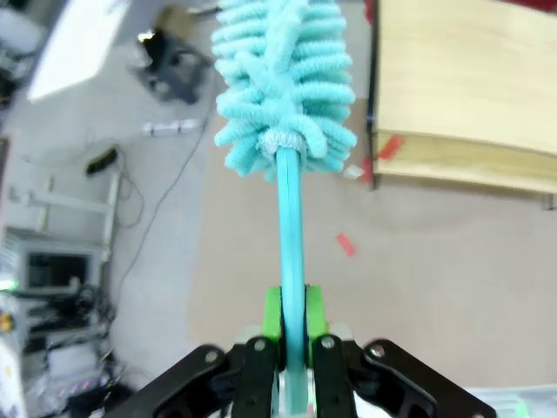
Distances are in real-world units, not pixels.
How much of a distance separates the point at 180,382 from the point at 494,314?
2.142 ft

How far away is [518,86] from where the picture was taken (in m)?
0.252

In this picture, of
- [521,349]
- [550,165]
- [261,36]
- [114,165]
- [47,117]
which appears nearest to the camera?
[261,36]

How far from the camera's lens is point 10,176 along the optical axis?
2.573 metres

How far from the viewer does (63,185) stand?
2.223 m

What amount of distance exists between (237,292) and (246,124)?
0.606 meters

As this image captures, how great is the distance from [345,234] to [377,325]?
197 millimetres

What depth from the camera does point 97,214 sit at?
200.7 cm

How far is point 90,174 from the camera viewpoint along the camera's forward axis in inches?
83.01

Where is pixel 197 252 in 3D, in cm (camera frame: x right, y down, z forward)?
(-20.2, 8.9, 72.8)

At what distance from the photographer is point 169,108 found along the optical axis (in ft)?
6.381

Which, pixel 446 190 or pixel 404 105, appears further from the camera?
pixel 446 190

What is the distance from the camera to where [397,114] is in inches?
11.52

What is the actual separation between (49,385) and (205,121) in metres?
1.937

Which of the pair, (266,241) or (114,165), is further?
(114,165)

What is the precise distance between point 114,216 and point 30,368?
48.61 inches

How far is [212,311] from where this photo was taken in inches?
27.56

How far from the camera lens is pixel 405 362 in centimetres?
9.2

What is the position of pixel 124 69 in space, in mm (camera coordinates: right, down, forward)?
(-1309, -1194, 2182)

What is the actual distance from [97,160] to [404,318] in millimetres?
2291

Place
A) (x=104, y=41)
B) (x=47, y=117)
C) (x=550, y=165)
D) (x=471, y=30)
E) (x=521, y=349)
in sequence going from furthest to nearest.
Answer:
1. (x=47, y=117)
2. (x=104, y=41)
3. (x=521, y=349)
4. (x=550, y=165)
5. (x=471, y=30)

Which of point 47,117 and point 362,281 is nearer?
point 362,281

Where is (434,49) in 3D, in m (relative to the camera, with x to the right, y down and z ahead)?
(0.165, -0.180, 0.284)
